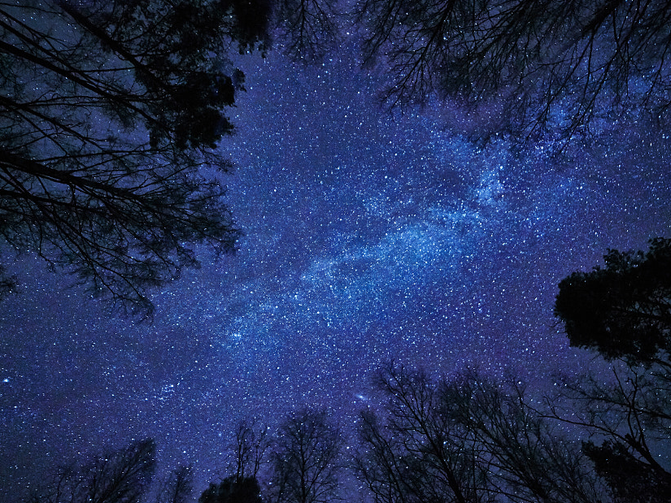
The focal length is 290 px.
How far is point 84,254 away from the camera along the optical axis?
437 cm

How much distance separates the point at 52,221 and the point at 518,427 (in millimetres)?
9940

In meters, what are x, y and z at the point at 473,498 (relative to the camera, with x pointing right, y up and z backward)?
(2.74, -4.88, -5.75)

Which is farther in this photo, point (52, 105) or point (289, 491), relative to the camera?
point (289, 491)

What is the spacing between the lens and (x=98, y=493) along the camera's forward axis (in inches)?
369

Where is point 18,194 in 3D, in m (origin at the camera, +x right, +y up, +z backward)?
(-3.82, 0.68, -3.61)

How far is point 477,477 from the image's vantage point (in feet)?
20.7

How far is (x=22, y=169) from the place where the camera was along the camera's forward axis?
141 inches

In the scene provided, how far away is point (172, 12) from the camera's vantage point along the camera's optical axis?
14.5 ft

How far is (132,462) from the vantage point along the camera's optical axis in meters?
10.0

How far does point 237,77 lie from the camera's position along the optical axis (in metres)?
4.76

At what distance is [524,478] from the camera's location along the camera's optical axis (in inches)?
226

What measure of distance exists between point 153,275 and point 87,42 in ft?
11.2

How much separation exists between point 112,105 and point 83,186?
47.0 inches

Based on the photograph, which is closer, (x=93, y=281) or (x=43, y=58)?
(x=43, y=58)

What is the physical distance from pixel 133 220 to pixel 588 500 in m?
9.61

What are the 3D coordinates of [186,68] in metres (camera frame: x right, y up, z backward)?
(-2.24, 2.75, -4.49)

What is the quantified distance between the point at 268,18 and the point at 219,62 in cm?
110

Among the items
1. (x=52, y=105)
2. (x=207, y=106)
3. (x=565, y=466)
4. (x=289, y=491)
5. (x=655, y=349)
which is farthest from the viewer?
(x=289, y=491)

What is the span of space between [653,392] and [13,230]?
11.8 meters

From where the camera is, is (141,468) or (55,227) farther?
(141,468)

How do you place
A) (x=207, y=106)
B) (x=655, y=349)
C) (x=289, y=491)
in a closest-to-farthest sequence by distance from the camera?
(x=207, y=106) < (x=655, y=349) < (x=289, y=491)

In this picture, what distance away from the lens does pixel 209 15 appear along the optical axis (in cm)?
459
